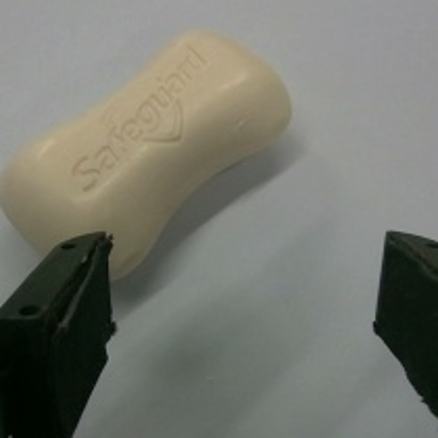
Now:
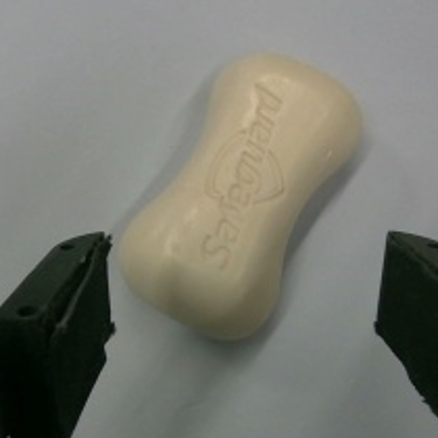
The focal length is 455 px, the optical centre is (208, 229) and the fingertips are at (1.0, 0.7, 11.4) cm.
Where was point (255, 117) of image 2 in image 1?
[175, 70]
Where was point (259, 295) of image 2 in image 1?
[121, 226]
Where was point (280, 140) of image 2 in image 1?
[191, 93]
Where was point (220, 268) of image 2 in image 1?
[84, 188]
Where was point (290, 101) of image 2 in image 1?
[214, 63]
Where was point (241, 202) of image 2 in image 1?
[132, 136]
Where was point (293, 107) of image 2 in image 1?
[214, 68]
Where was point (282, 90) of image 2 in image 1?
[209, 54]
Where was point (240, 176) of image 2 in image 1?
[141, 114]
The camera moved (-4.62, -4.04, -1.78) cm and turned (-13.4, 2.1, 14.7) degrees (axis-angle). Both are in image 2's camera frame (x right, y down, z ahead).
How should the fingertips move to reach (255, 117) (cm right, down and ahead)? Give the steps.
Match in image 1: (175, 70)
Lens distortion: small
Without the rotation = (175, 70) rotated by (13.4, -2.1, -14.7) degrees = (94, -44)
Parallax in x = 94 - 255 = -161 px
Pixels from centre = 94 - 208 = -114 px
Depth = (focal length * move right - pixels from centre * move ahead) / parallax = (455 * (-4.62) - (-114) * (-1.78)) / (-161) = (-2102.1 - 202.92) / (-161) = -2305.02 / (-161) = 14.3 cm
Right of the camera = (x - centre x) * depth / focal length = (255 - 208) * 14.3 / 455 = 1.5 cm
Down from the camera = (y - centre y) * depth / focal length = (117 - 229) * 14.3 / 455 = -3.5 cm
Offset = (right, down, depth) - fingertips = (1.5, -3.5, 14.3) - (1.0, 0.7, 11.4) = (0.5, -4.2, 2.9) cm
Between the fingers? no
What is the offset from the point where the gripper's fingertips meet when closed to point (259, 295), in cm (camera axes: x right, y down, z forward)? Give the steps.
Match in image 1: (121, 226)
Lens distortion: small
Without the rotation = (121, 226) rotated by (13.4, -2.1, -14.7) degrees = (90, 144)
Parallax in x = 90 - 259 = -169 px
Pixels from centre = 90 - 208 = -118 px
Depth = (focal length * move right - pixels from centre * move ahead) / parallax = (455 * (-4.62) - (-118) * (-1.78)) / (-169) = (-2102.1 - 210.04) / (-169) = -2312.14 / (-169) = 13.7 cm
Right of the camera = (x - centre x) * depth / focal length = (259 - 208) * 13.7 / 455 = 1.5 cm
Down from the camera = (y - centre y) * depth / focal length = (295 - 229) * 13.7 / 455 = 2.0 cm
Offset = (right, down, depth) - fingertips = (1.5, 2.0, 13.7) - (1.0, 0.7, 11.4) = (0.5, 1.3, 2.3) cm
Between the fingers? no
